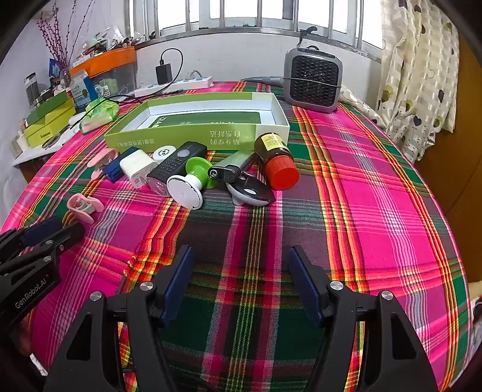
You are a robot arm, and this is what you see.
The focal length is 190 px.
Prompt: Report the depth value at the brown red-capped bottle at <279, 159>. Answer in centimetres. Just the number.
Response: 15.3

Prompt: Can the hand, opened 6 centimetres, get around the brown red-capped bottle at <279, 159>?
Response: yes

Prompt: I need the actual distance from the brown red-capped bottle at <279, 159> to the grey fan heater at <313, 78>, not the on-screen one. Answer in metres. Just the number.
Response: 0.257

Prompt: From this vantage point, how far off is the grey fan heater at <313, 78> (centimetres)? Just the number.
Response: 27.4

